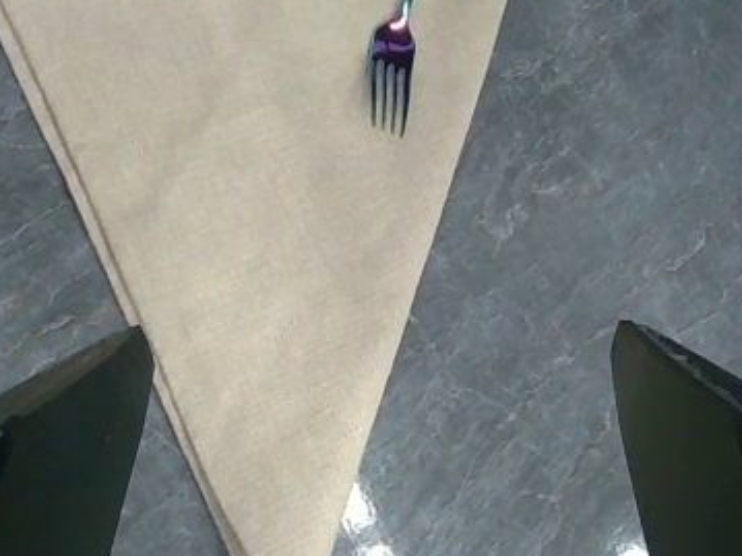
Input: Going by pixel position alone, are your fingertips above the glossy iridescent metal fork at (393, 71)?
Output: No
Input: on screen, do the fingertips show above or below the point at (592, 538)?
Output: Above
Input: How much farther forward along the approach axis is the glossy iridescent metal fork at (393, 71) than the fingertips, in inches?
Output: About 9.2 in
